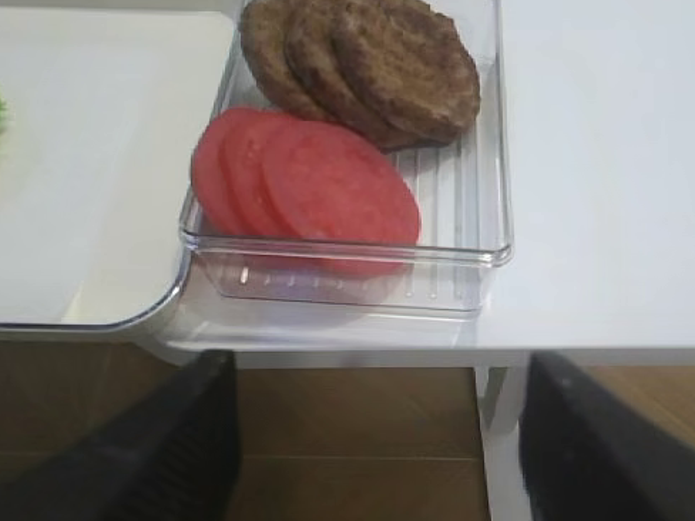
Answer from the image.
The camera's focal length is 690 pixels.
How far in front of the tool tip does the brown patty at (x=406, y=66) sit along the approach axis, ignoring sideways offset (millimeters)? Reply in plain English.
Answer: 252 mm forward.
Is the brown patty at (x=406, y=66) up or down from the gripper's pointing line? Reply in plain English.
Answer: It's up in the gripper's frame.
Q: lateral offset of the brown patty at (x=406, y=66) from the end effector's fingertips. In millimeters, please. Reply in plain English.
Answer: 13 mm to the right.
